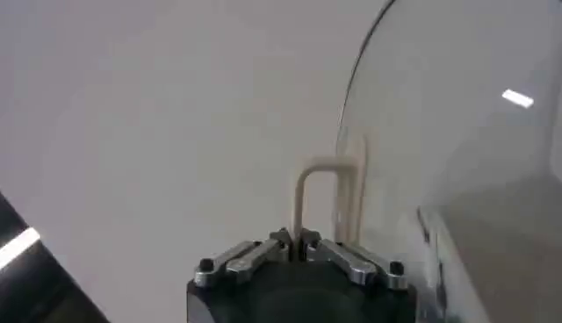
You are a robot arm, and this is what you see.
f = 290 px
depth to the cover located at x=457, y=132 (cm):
55.6
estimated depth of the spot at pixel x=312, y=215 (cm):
75.1
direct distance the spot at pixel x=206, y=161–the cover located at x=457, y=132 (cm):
55.5
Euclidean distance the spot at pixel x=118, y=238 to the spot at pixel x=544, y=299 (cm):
124.9
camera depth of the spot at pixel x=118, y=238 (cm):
101.5
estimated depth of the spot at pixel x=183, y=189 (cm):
80.7
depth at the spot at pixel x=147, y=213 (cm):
90.8
